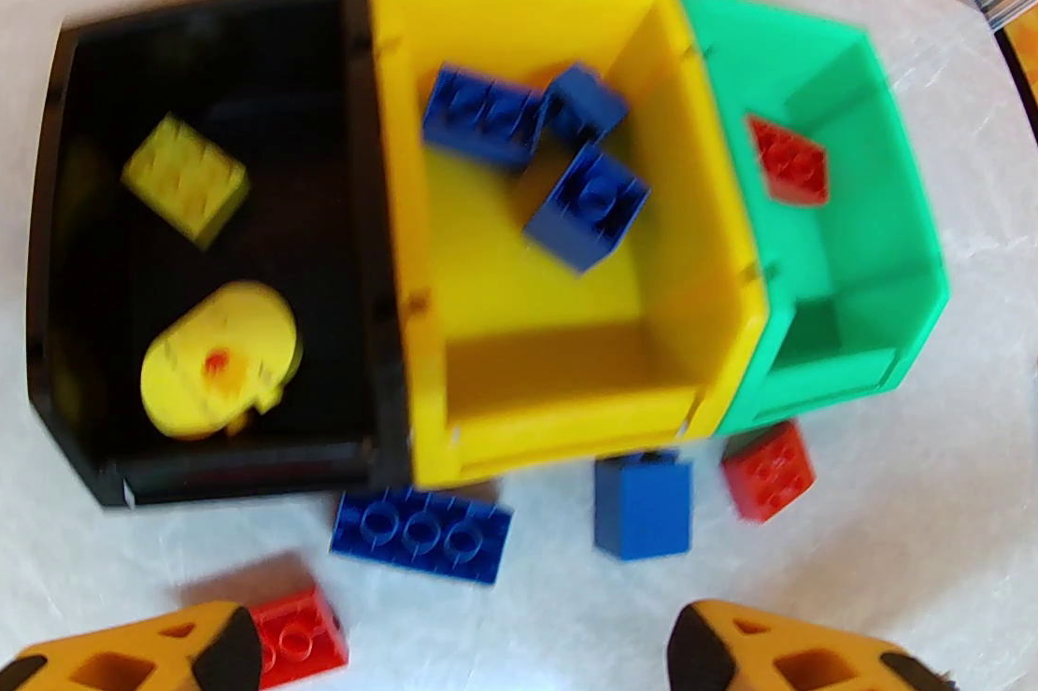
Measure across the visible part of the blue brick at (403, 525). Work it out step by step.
Real size ≈ 6.3 cm
Opposite edges: (338, 512), (503, 547)
Apparent size = √((503 − 338)² + (547 − 512)²) = 169 px
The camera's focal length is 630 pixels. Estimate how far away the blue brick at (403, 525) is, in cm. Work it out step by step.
Distance from the camera = focal length × real size / apparent size = 630 × 6.3 / 169 = 23.5 cm
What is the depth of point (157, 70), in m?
0.213
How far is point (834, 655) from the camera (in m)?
0.064
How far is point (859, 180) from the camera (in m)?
0.255
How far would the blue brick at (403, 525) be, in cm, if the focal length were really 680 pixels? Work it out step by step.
Distance from the camera = focal length × real size / apparent size = 680 × 6.3 / 169 = 25.3 cm
